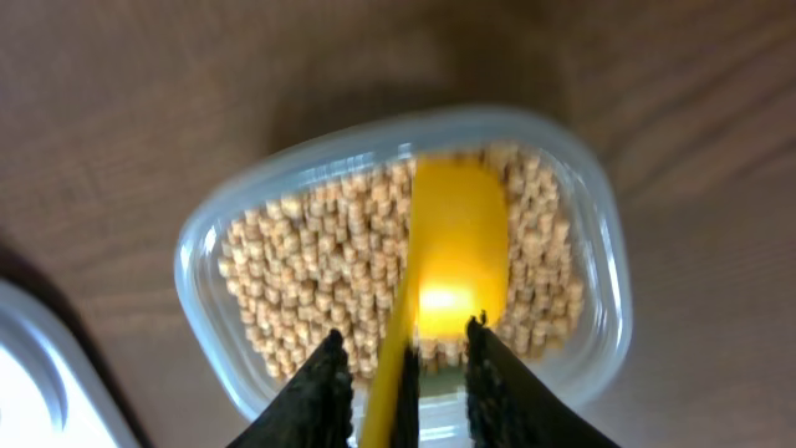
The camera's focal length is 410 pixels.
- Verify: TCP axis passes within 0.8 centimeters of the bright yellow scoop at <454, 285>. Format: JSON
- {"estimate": false}
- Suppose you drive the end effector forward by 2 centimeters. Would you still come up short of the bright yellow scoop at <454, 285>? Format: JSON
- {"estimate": true}
